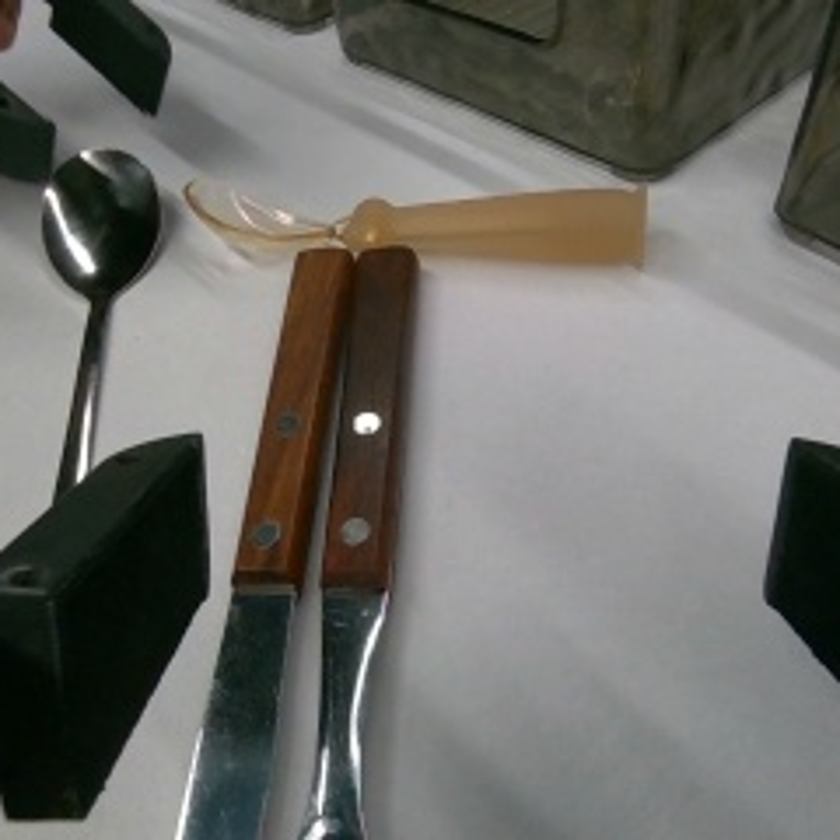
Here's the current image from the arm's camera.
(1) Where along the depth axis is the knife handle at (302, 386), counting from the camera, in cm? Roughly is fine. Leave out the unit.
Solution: 17
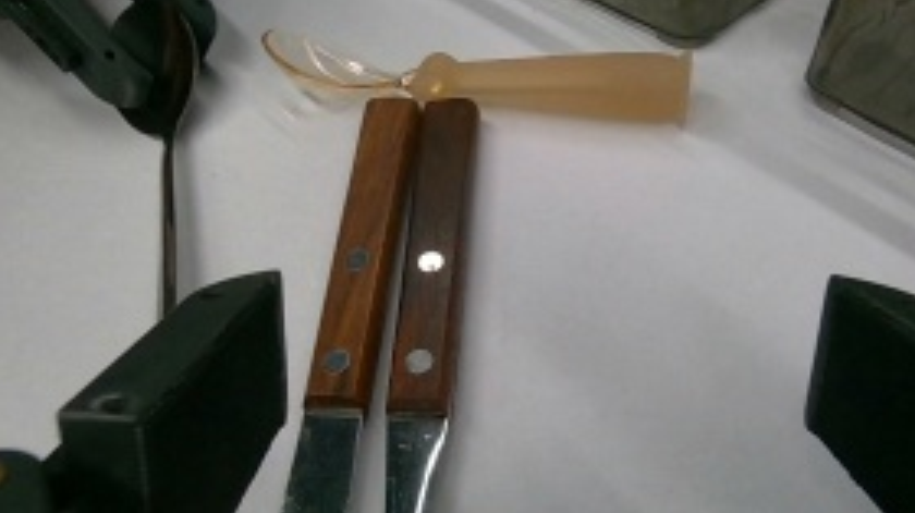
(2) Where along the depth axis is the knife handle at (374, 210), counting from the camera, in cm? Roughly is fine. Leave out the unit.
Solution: 18
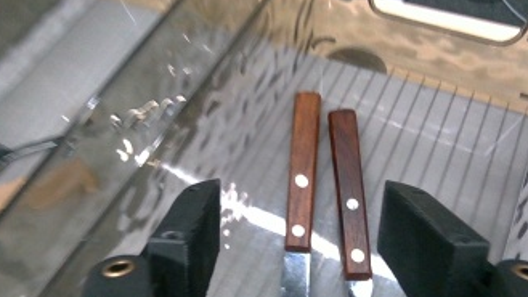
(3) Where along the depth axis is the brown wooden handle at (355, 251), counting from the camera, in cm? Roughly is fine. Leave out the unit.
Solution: 17
